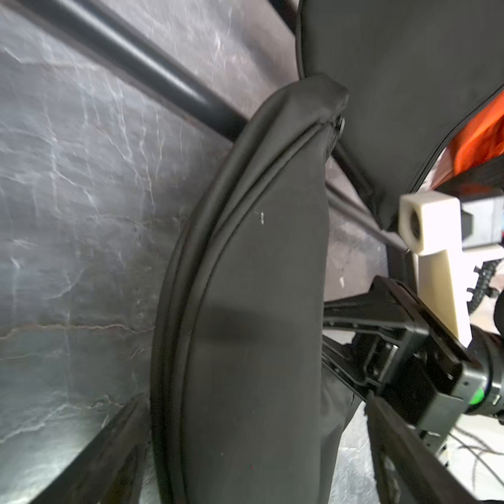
Seen from the hand camera, aiming at the dark fabric @ 424,58 calls for a shift up.
For the fingertips to be even with the dark fabric @ 424,58, the arm must advance 0.181 m.
Measured left/right from the fingertips, the dark fabric @ 424,58 sits 0.121 m to the right.
